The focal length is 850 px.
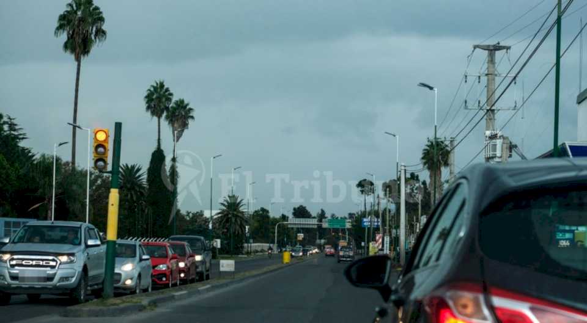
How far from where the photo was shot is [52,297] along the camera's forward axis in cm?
2188

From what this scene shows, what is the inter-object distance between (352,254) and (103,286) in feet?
202

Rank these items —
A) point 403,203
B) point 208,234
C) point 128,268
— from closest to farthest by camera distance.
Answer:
point 128,268 < point 403,203 < point 208,234

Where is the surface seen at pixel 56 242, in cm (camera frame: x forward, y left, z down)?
(1944, 544, 187)

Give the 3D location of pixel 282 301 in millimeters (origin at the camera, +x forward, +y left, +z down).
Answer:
(21891, 293, 3623)

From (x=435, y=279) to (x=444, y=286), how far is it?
0.21 m

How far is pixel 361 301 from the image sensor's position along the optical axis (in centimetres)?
2233

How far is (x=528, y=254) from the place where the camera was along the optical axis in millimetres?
3092

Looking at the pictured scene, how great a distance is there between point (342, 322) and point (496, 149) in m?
22.3

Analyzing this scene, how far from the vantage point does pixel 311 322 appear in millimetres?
16141

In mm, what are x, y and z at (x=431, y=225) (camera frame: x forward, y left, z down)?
(4520, -737, 343)

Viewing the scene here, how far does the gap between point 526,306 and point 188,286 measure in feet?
78.8

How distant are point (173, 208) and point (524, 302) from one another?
69.1 m

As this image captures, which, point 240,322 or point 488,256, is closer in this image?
point 488,256

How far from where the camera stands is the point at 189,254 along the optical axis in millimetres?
32250

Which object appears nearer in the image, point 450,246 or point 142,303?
point 450,246

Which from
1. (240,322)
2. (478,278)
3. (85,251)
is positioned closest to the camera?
(478,278)

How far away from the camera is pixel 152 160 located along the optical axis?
75125 mm

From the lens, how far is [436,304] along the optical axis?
294 centimetres

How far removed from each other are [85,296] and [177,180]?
57.2m

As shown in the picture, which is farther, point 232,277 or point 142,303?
point 232,277

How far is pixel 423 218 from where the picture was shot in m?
63.9

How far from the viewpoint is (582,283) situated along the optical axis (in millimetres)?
2926
